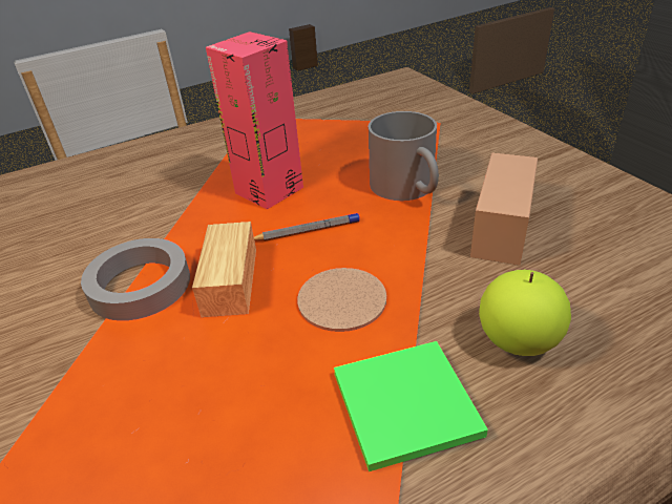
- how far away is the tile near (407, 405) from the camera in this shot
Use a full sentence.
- The camera sees the tile near (407, 405) at a depth of 43.5 cm.
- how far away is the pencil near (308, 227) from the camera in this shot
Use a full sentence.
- The camera sees the pencil near (308, 227) at a depth of 63.9 cm.
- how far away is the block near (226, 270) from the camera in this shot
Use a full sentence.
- The camera sees the block near (226, 270) at a depth of 53.4 cm.
